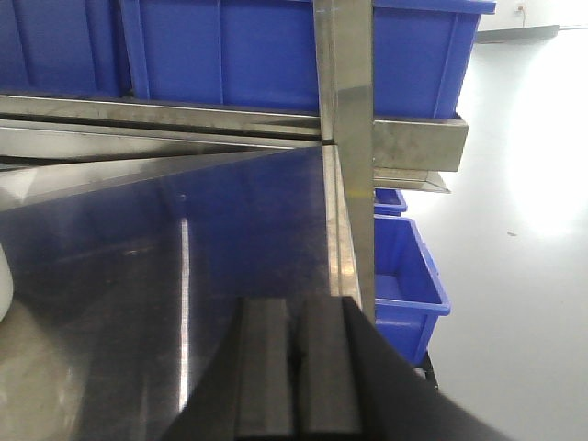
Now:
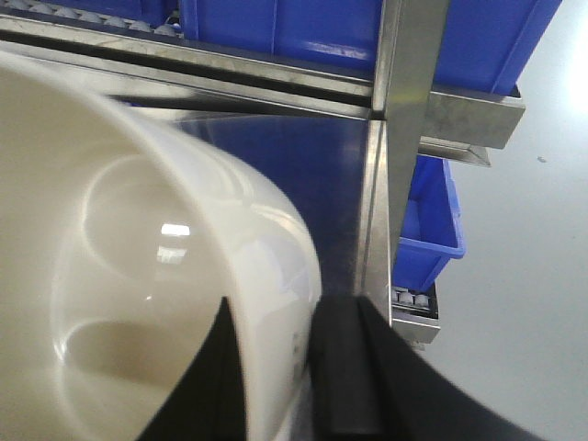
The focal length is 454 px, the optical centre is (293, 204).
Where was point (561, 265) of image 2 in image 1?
[556, 327]
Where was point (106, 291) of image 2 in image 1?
out of view
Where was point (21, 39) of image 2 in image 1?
out of view
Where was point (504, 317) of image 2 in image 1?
[510, 389]
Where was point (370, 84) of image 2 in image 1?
[318, 121]
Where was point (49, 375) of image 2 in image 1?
out of view
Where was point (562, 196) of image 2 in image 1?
[539, 260]
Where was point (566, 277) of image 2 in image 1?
[563, 338]
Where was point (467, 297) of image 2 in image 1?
[466, 372]
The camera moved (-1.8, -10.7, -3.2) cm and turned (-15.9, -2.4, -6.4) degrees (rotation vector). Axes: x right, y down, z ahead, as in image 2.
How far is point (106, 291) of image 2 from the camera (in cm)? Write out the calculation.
In image 1: out of view, so can't triangulate
Depth by eye ≈ 16.8 cm
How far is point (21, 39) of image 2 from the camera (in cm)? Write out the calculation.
In image 1: out of view, so can't triangulate
Depth by eye ≈ 56.6 cm
